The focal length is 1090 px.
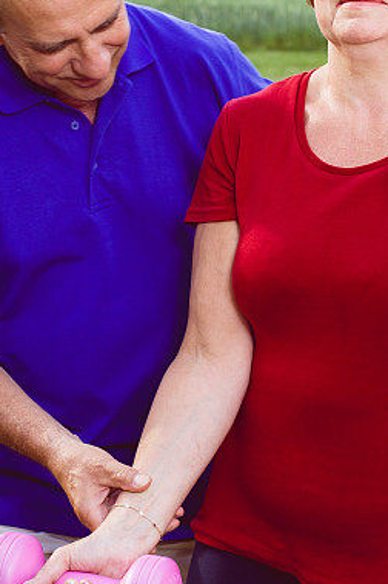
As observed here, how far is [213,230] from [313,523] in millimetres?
540

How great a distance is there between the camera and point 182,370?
2026 millimetres

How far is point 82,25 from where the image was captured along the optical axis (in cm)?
199

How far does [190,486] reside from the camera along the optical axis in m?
2.06

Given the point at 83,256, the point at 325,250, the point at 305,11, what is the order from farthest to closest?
1. the point at 305,11
2. the point at 83,256
3. the point at 325,250

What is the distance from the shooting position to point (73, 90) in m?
2.09

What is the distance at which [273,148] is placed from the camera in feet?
6.28

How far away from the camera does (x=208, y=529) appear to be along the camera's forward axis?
202 cm

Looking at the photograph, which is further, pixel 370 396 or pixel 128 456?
pixel 128 456

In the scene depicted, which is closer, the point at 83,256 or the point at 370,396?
the point at 370,396

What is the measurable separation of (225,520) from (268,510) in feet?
0.34

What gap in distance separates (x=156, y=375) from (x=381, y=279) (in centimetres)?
67

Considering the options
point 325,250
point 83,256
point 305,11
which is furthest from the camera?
point 305,11

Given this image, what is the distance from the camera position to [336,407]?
71.1 inches

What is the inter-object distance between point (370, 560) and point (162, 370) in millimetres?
625

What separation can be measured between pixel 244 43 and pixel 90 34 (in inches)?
721

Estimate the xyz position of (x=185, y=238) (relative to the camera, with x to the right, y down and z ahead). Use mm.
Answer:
(-17, -111, 2235)

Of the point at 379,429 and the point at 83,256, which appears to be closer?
the point at 379,429

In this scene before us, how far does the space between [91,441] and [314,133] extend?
81cm

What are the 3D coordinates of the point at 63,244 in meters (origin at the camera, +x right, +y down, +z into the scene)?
(-0.25, -0.09, 2.13)

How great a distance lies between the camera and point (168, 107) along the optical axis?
223cm

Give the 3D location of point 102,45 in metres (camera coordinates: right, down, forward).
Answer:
(-0.17, -0.47, 2.05)

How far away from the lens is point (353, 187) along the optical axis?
1.79 metres
